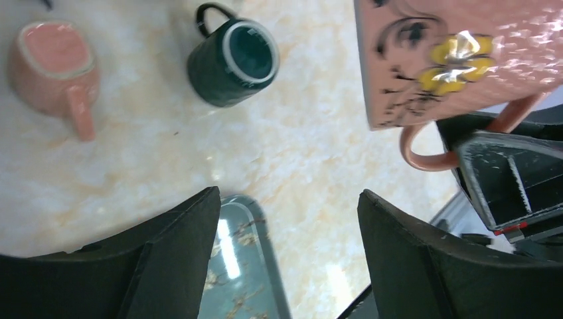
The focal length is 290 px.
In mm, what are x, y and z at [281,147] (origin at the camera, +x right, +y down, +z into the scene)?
(-8, -19, 445)

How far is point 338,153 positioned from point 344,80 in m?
0.15

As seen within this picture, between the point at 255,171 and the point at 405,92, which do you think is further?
the point at 255,171

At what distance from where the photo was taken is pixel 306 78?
49.2 centimetres

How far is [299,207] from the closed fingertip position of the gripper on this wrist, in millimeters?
314

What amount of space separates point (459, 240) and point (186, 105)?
338 millimetres

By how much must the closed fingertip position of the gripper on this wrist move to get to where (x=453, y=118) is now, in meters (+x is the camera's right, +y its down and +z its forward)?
(0.092, -0.042, 0.007)

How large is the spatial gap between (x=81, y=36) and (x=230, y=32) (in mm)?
136

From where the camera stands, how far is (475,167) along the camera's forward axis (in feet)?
0.54

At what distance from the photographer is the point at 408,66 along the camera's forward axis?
11.2 cm

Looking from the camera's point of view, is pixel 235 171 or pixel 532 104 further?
pixel 235 171

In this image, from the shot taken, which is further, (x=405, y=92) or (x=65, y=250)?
(x=65, y=250)

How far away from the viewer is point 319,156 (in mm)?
494

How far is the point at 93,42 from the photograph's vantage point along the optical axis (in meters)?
0.30

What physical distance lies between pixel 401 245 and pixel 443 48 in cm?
7.4

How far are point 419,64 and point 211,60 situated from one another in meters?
0.25

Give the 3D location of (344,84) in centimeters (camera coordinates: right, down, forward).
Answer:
(11.2, -14.5, 55.5)

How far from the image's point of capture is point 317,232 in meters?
0.48

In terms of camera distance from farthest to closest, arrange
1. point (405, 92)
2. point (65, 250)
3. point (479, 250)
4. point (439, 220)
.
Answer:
point (439, 220), point (65, 250), point (405, 92), point (479, 250)

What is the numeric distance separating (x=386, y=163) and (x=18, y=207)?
58.4cm

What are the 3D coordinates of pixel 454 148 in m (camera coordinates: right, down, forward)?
(0.094, -0.006, 0.160)

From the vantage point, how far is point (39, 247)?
26.0 centimetres

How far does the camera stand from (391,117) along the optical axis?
0.13 metres

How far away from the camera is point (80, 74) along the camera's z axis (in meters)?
0.22

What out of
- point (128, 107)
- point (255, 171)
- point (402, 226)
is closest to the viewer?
point (402, 226)

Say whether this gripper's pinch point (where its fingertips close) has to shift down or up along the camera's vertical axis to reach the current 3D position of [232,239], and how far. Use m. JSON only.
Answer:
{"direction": "down", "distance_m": 0.086}

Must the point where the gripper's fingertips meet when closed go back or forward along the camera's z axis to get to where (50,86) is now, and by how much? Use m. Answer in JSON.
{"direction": "forward", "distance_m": 0.064}
